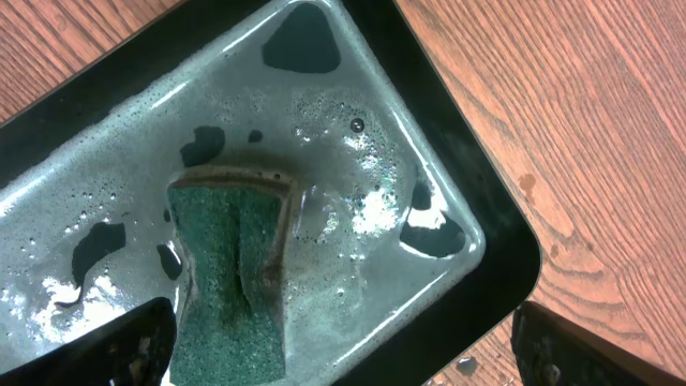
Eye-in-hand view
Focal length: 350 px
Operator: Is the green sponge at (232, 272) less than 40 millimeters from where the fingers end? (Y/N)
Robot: N
